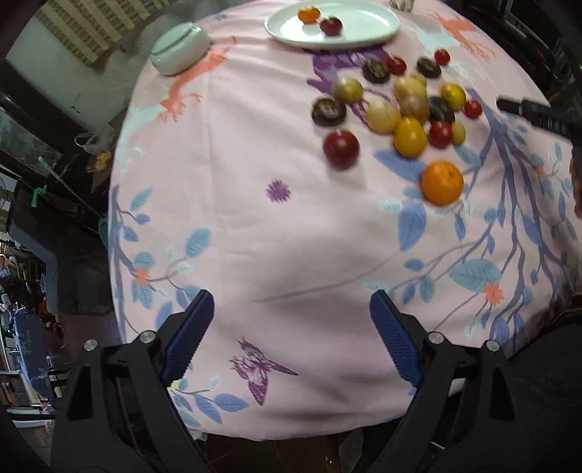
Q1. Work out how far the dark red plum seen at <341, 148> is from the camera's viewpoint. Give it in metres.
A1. About 0.20 m

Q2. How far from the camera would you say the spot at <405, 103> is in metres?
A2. About 0.20 m

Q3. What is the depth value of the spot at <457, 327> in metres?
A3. About 0.17 m

